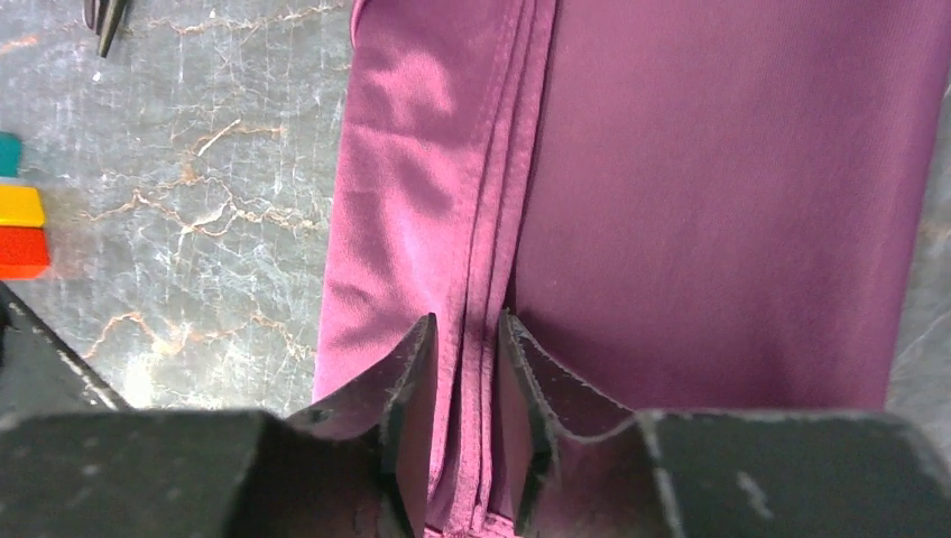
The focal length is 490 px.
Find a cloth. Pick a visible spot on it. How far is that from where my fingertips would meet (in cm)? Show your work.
Where the fingertips would meet: pixel (467, 325), depth ~ 15.0 cm
Cloth: pixel (655, 156), depth ~ 13.4 cm
Forward = object depth - fingertip depth = 13.4 - 15.0 = -1.6 cm
Right of the fingertips ~ 5.2 cm
Down from the fingertips ~ -4.8 cm
Total distance = sqrt(forward**2 + right**2 + down**2) = sqrt((-1.6)**2 + 5.2**2 + (-4.8)**2) = 7.3 cm
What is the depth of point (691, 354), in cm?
13.1
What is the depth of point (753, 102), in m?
0.122
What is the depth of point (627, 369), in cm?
13.8
